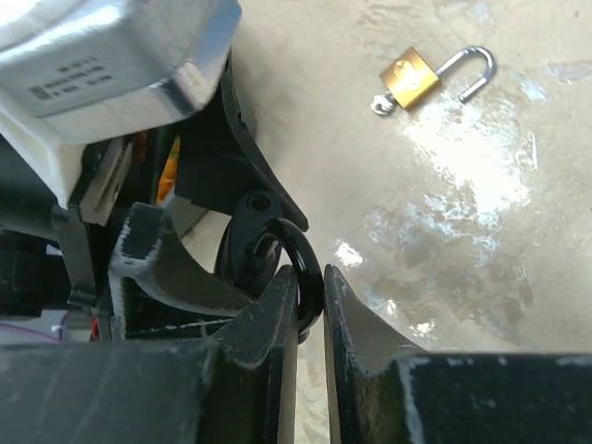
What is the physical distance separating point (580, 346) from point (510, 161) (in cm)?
11.2

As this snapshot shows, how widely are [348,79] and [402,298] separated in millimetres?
184

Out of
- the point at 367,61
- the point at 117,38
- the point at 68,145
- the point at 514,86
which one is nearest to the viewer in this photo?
the point at 117,38

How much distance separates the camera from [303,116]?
14.12 inches

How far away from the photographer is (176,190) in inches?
8.56

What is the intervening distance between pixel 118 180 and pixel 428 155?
0.213 meters

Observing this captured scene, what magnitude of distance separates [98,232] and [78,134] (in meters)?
0.054

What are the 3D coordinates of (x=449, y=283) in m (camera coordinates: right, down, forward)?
(0.098, 0.039, 0.256)

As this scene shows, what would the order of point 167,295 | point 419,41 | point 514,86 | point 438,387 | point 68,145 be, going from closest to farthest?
point 438,387
point 68,145
point 167,295
point 514,86
point 419,41

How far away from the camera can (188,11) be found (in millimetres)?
78

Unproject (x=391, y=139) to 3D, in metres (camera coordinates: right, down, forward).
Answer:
(0.071, -0.061, 0.300)

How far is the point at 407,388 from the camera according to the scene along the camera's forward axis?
0.035 m

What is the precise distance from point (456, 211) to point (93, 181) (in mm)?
216

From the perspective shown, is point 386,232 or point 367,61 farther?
point 367,61

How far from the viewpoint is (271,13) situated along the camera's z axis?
411 mm

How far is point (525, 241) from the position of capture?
9.15 inches

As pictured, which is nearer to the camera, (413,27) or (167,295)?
(167,295)

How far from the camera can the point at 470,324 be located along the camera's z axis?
0.799 feet

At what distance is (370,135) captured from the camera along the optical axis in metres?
0.313

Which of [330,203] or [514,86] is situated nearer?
[514,86]

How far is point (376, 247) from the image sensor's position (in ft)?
0.958

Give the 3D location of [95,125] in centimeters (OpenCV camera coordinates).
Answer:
(-4.2, -2.0, 8.7)

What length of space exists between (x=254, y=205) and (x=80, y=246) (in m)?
0.086
